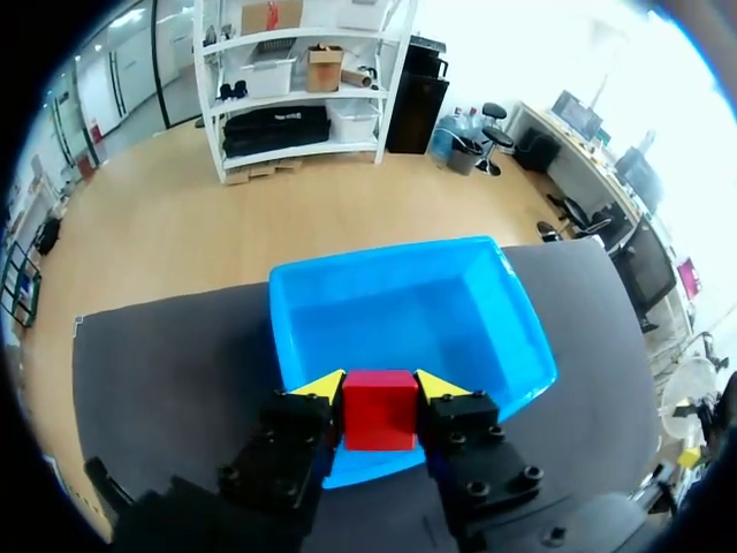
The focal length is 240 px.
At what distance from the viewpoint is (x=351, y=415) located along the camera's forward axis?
0.10m

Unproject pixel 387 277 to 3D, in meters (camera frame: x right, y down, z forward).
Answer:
(0.008, -0.005, 0.234)

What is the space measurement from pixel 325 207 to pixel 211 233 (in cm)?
67.5

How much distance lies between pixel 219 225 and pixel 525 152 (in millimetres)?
2822

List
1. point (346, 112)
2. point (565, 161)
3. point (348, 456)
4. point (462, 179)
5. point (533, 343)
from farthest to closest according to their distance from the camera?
point (565, 161), point (462, 179), point (346, 112), point (533, 343), point (348, 456)

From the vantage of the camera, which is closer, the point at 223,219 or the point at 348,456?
the point at 348,456

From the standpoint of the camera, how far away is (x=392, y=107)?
122.9 cm

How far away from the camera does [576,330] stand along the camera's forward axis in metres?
0.29

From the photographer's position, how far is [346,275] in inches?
8.26

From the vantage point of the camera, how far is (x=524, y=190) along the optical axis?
1.91m

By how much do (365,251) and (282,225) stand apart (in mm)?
1138

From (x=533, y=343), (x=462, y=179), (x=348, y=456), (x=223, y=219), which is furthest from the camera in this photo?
(x=462, y=179)

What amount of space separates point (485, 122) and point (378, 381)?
2.36 meters

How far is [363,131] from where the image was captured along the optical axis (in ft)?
4.53

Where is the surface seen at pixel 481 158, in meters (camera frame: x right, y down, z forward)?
(0.950, -1.145, 1.897)

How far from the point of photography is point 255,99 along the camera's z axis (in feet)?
2.92

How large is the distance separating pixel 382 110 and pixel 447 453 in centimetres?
172.2

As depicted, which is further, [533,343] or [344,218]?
[344,218]

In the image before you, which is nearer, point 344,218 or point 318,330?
point 318,330

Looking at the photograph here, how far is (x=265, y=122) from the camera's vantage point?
3.805 feet

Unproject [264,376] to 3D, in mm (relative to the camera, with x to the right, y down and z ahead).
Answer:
(-111, 91, 203)

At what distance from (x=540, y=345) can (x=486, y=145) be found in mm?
2126

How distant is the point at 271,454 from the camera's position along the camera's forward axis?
5.7 centimetres
